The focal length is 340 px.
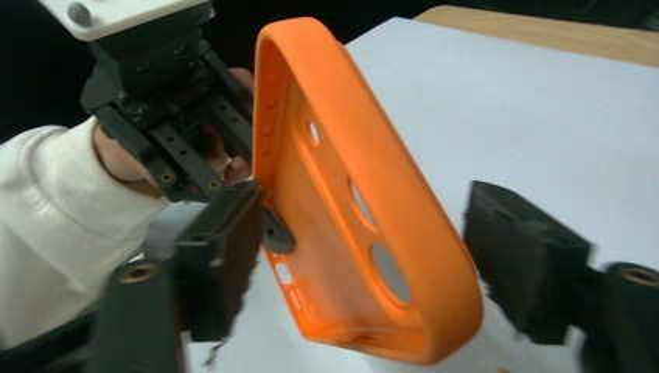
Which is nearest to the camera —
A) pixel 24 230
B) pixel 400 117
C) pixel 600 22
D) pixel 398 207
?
pixel 398 207

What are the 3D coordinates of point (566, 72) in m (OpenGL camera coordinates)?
(0.246, 0.117, -0.347)

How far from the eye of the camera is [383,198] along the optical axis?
0.072 m

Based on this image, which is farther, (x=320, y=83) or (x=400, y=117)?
(x=400, y=117)

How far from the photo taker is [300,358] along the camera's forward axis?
0.230 metres

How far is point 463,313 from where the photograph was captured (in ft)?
0.228

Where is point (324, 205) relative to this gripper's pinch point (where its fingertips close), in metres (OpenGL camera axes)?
(-0.011, -0.001, -0.008)

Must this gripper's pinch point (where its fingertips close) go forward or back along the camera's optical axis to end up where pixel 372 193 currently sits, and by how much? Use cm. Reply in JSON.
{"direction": "back", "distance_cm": 4.0}

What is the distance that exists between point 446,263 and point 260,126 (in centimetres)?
8.5

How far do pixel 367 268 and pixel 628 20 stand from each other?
177.9cm

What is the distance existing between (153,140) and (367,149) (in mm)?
138

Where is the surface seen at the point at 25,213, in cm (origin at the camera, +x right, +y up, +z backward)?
(-20.0, -1.9, -22.2)

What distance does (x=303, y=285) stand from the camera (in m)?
0.177

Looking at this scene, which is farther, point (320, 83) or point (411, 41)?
point (411, 41)

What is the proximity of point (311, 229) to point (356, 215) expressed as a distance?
4.1cm

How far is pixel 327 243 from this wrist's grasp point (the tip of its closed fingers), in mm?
26

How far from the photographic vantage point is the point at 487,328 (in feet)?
0.676

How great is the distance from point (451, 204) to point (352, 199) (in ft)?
0.656

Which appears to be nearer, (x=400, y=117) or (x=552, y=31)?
(x=400, y=117)

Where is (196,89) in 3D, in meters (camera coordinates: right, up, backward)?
(-0.070, 0.051, -0.179)

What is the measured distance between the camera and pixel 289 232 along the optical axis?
16.1 centimetres

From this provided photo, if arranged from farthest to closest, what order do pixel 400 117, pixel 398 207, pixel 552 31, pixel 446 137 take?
pixel 552 31 > pixel 400 117 > pixel 446 137 > pixel 398 207

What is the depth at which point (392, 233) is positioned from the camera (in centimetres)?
7.1

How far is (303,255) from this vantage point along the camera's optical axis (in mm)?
160

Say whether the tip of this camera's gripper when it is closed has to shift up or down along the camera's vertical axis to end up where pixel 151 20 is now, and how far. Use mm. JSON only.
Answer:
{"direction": "up", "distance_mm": 74}

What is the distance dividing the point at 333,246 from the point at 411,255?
0.197 ft

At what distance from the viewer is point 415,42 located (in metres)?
0.497
